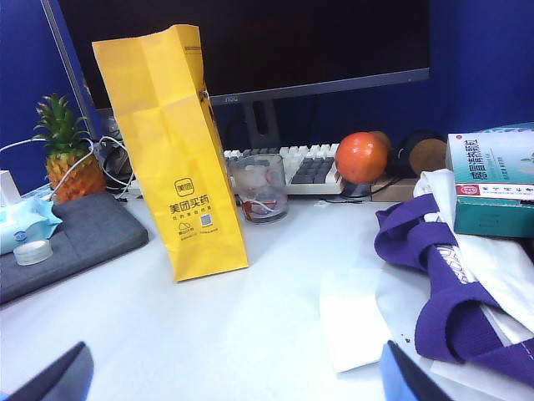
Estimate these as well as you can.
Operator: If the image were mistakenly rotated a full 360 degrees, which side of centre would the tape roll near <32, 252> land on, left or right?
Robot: left
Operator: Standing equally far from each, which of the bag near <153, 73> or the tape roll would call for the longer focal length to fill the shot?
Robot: the tape roll
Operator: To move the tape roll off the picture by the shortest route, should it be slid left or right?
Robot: left
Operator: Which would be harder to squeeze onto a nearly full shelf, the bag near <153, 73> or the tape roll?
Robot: the bag
